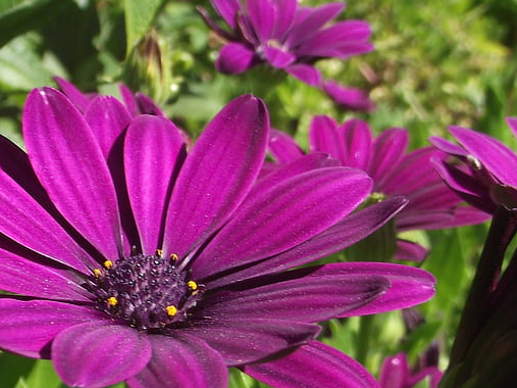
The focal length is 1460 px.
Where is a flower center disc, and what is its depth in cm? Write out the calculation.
Location: (143, 291)
Opposite edges: (86, 284), (197, 297)
Size in pixels = √((197 - 86)² + (297 - 284)²) = 112 px
True size ≈ 1.4 cm
Distance from the camera = focal length · true size / size in pixels = 1460 · 1.4 / 112 = 18.2 cm
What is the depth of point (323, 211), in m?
0.169
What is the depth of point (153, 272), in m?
0.186
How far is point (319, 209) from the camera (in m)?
0.170
